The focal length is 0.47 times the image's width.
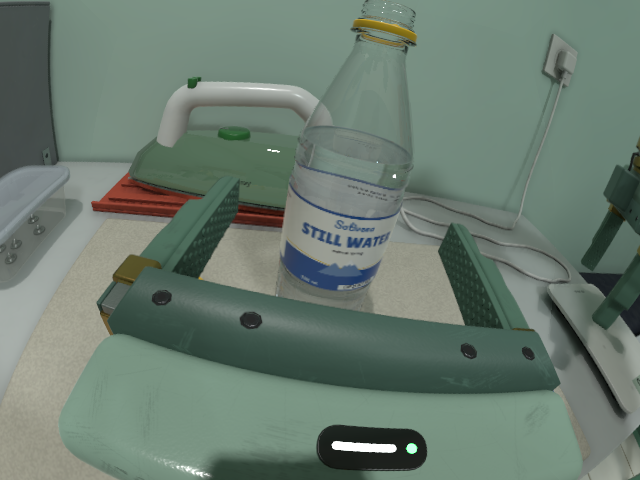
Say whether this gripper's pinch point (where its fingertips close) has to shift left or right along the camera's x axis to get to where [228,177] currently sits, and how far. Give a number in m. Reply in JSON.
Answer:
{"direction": "left", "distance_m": 0.058}

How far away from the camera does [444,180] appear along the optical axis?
20.43 inches

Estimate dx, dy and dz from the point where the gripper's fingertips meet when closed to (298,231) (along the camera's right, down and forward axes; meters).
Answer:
(-0.024, 0.008, 0.005)

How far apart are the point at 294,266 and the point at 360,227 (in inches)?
1.86

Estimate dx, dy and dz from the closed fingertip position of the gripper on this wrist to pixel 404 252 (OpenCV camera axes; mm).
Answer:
(82, 26, 177)

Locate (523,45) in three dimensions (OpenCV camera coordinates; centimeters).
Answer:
(36.1, -34.5, 36.5)

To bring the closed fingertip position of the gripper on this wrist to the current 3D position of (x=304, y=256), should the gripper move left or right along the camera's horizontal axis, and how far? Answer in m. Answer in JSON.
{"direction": "left", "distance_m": 0.021}

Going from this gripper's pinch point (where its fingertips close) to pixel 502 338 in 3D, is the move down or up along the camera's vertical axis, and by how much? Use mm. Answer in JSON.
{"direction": "down", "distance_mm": 38}

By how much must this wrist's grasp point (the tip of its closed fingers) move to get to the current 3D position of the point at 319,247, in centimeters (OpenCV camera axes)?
(-1.3, 1.6, 0.1)

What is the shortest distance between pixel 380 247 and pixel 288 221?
52 mm

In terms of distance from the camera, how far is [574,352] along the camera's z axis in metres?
0.251

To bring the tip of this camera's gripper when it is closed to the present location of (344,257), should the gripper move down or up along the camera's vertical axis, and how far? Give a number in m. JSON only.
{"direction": "down", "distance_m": 0.021}

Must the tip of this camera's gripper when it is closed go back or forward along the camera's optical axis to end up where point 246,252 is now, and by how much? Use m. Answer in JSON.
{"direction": "forward", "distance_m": 0.127}

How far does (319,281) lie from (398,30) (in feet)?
0.437

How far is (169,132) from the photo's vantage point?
0.315m

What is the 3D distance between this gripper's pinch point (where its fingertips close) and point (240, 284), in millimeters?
131

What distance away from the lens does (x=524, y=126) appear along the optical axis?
460 millimetres

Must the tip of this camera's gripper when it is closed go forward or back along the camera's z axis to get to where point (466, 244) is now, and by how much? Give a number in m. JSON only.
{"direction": "back", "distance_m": 0.020}

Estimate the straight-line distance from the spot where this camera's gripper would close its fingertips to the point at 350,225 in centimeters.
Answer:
1.0

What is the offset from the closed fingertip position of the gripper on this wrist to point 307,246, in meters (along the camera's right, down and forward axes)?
(-0.020, 0.016, 0.005)
